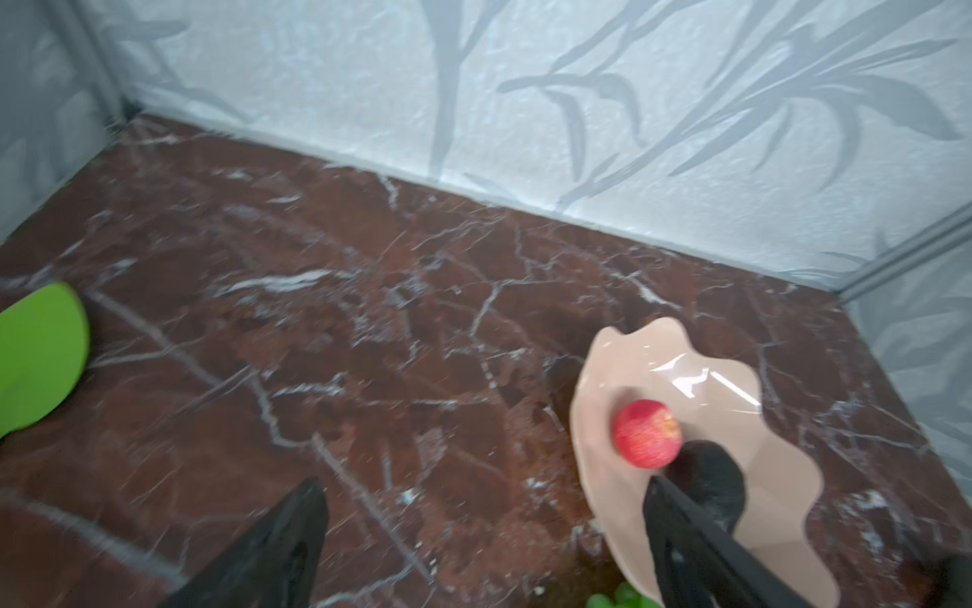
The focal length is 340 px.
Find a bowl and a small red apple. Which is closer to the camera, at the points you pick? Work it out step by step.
Bowl: pixel (646, 364), depth ~ 37.6 cm
Small red apple: pixel (646, 425), depth ~ 31.7 cm
Depths: 31.7 < 37.6
Closer to the camera: small red apple
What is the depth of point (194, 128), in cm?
41.4
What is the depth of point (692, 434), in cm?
37.0
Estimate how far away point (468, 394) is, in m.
0.34
